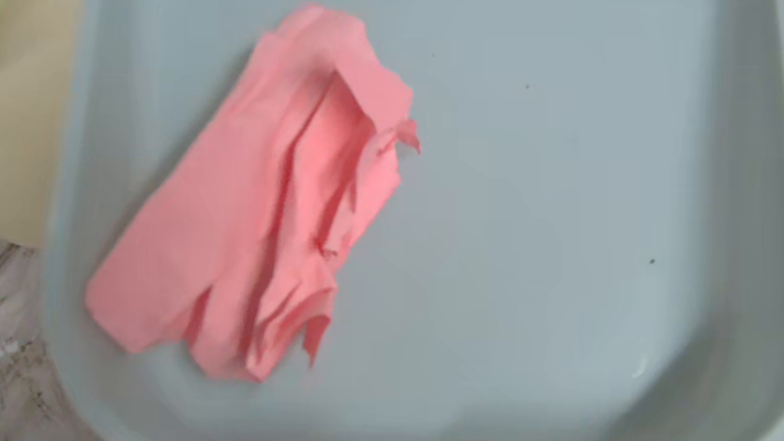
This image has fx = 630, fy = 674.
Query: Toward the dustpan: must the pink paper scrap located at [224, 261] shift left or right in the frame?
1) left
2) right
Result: 2
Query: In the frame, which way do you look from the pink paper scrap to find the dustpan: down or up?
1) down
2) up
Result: 1
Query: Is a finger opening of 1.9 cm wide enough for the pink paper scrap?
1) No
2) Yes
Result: 1
